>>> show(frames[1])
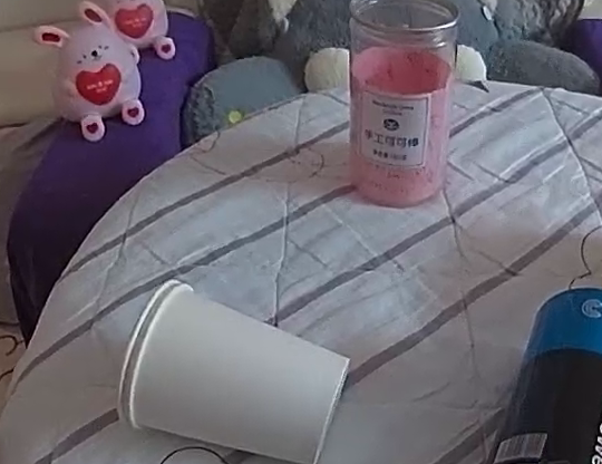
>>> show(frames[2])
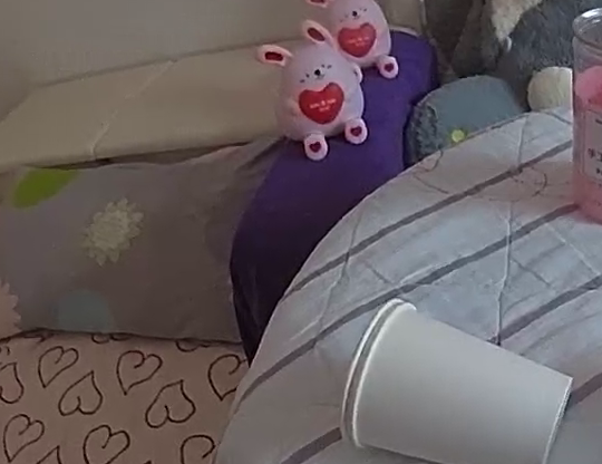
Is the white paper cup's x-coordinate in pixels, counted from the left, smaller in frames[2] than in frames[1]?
No.
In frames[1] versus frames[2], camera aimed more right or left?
Right.
